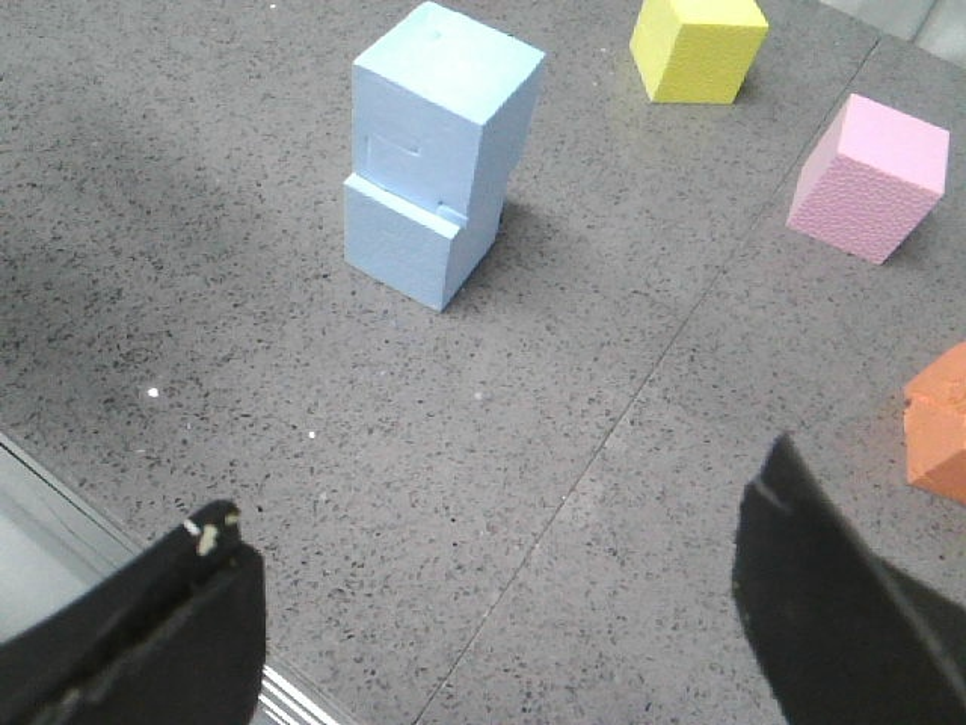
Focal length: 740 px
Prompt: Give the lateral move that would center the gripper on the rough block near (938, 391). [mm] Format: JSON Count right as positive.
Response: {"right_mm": 220}

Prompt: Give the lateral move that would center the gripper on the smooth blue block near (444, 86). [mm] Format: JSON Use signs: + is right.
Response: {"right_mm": -18}

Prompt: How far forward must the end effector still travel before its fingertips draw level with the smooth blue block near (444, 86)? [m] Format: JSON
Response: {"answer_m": 0.222}

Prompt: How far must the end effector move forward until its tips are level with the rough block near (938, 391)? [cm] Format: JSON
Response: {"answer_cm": 24.0}

